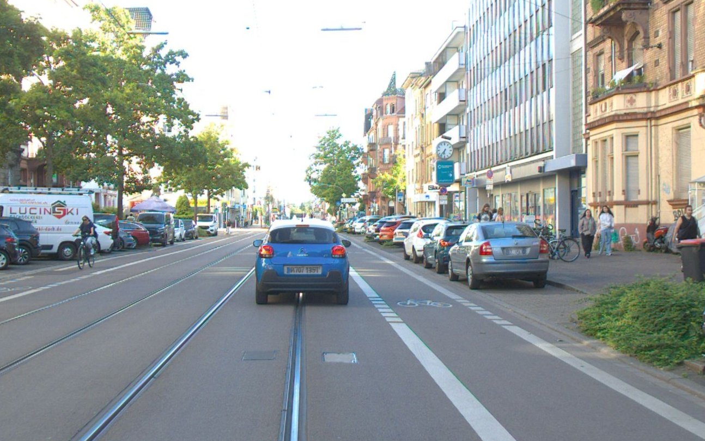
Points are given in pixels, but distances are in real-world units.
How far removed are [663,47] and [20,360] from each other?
26589mm

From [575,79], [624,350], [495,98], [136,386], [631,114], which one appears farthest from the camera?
[495,98]

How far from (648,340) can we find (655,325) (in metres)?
0.69

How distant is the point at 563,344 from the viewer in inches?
455

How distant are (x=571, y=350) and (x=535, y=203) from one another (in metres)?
40.9

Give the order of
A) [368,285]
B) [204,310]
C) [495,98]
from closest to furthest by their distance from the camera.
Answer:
1. [204,310]
2. [368,285]
3. [495,98]

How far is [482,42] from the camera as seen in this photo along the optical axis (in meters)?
62.0

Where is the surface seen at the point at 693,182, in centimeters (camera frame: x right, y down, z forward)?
(1019, -107, 2653)

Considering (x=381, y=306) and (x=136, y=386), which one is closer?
(x=136, y=386)

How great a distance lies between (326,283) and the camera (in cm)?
1514

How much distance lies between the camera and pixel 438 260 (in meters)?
25.7

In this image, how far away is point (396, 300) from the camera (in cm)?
1690

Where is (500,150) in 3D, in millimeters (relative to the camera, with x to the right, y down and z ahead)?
(9568, -4307, 57028)

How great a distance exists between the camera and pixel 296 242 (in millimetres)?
15224

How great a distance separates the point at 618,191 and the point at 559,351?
22.8 m

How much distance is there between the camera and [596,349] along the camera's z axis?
440 inches

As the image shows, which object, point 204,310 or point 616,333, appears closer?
point 616,333

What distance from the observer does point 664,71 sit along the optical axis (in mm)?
30769

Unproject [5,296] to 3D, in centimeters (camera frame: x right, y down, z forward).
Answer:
(-733, 154, 1844)

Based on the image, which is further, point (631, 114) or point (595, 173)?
point (595, 173)

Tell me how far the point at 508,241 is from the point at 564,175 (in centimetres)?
2626

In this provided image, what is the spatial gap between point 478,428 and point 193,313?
8464mm

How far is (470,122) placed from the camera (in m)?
67.2
